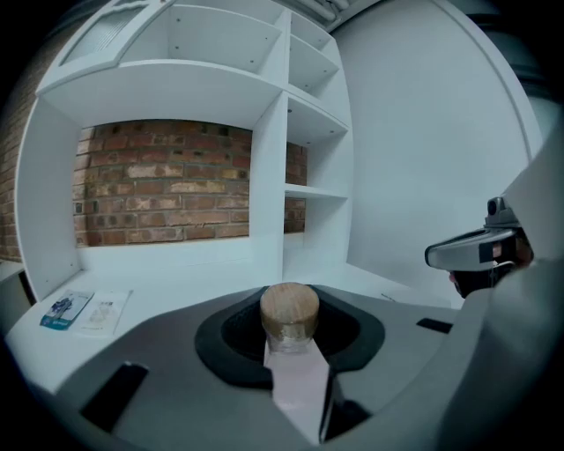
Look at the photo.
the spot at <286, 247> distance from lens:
59.2 cm
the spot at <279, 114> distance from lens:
26.8 cm
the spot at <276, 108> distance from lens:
27.9 cm
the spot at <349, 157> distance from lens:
40.8 cm
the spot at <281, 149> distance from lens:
27.5 cm
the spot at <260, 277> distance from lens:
36.5 cm
